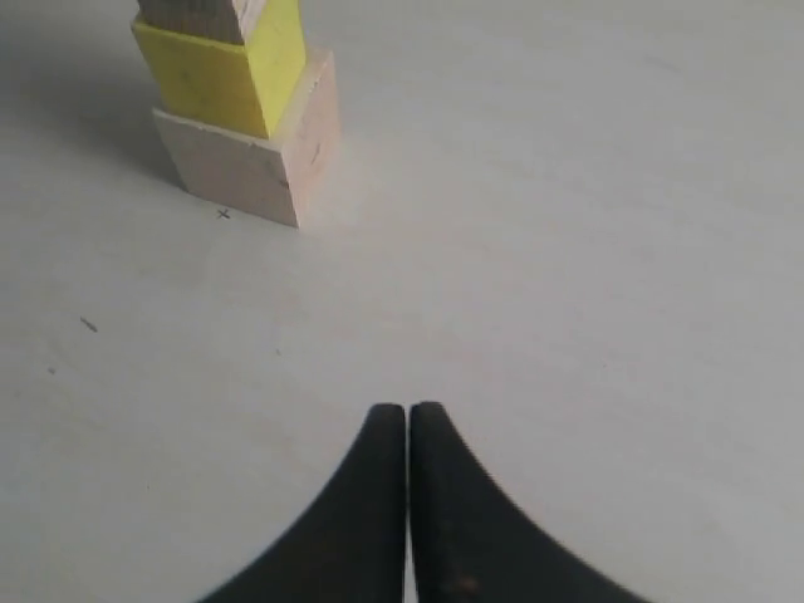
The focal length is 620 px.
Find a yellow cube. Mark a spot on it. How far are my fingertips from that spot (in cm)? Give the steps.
Where the fingertips would meet: at (408, 451), depth ≈ 12.0 cm
Yellow cube: at (233, 87), depth ≈ 31.7 cm
Forward = object depth − fingertip depth = 31.7 − 12.0 = 19.7 cm
Right of the fingertips ≈ -8.7 cm
Down from the fingertips ≈ -13.0 cm
Distance = √(forward² + right² + down²) = √(19.7² + (-8.7)² + (-13.0)²) = 25.2 cm
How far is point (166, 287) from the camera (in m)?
0.392
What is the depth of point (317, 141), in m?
0.390
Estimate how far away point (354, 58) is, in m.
0.482
